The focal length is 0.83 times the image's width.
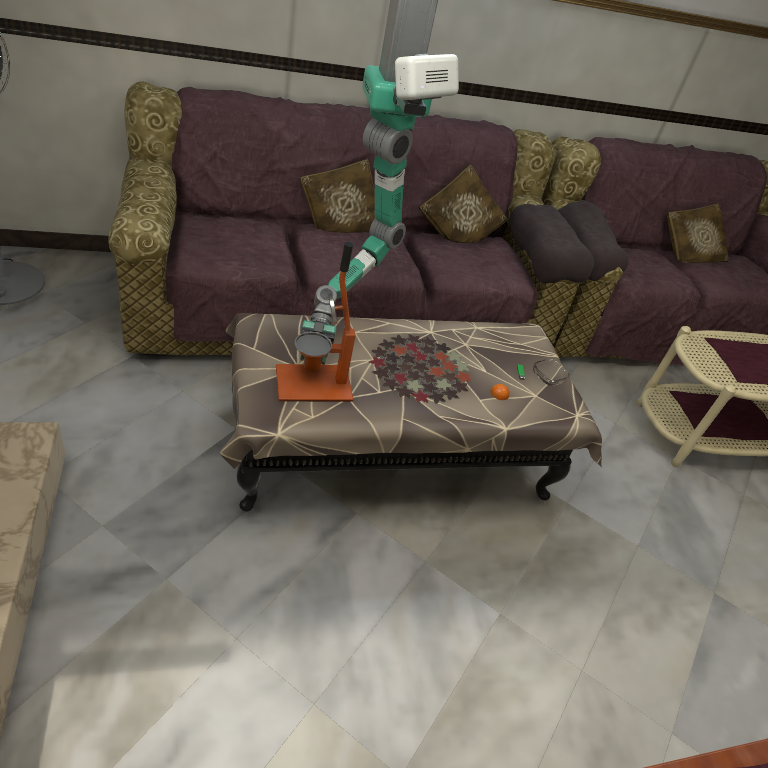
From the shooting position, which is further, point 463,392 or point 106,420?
point 106,420

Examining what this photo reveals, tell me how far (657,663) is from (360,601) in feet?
3.21

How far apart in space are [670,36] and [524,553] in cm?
243.1

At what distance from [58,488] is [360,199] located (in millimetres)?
1645

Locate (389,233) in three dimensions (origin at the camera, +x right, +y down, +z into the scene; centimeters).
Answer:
(1.9, -52.4, 223.6)

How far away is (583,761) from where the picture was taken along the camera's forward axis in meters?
1.80

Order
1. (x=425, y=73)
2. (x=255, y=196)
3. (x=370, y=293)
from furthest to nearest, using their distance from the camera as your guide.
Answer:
(x=255, y=196)
(x=370, y=293)
(x=425, y=73)

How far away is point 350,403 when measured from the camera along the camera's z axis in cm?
207.3

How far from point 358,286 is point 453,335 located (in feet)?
1.45

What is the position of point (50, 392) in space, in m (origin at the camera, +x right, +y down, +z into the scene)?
(-1.268, 0.032, 2.442)

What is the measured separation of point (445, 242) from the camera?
291.5 centimetres

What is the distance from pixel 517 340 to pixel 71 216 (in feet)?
7.06

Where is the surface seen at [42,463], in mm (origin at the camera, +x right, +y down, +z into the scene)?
(-1064, 248, 2001)

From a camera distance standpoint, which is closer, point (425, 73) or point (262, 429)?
point (425, 73)

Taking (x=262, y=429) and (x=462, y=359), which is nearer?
(x=262, y=429)

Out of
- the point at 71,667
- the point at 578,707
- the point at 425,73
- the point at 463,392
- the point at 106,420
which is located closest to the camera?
the point at 425,73

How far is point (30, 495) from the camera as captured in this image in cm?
191.1

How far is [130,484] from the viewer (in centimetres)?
220.3

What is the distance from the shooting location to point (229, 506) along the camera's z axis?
7.252 feet

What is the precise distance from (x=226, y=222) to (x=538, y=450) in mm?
1579

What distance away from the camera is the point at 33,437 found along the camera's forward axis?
2.07 meters

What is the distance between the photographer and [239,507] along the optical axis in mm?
2215

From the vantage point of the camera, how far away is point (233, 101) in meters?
2.65
